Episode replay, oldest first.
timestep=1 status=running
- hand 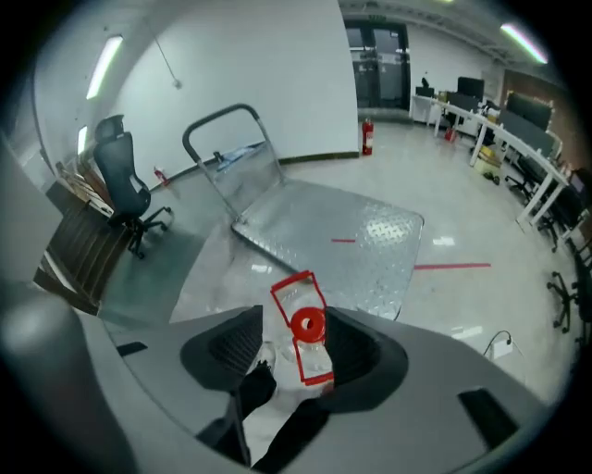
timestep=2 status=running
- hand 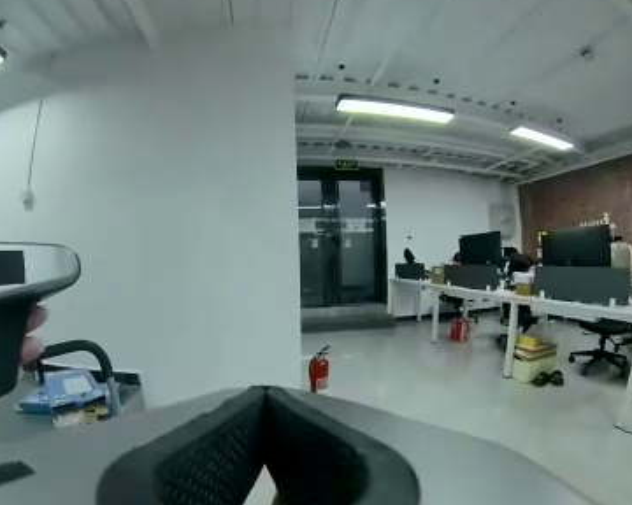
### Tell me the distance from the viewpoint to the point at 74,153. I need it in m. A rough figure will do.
around 1.24 metres

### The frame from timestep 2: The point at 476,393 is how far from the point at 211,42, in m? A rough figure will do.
around 3.21 metres

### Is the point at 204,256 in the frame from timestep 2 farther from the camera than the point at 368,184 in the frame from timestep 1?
yes

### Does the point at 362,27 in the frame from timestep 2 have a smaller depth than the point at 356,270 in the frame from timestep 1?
no

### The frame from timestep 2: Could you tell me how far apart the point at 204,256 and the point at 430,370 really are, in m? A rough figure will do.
around 2.22 metres

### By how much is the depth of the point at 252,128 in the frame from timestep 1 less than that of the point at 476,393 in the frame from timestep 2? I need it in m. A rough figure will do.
0.46 metres

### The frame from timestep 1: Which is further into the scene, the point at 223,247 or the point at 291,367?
the point at 223,247

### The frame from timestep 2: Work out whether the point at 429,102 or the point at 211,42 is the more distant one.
the point at 429,102

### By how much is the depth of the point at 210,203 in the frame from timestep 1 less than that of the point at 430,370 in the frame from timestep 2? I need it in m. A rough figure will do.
1.02 metres

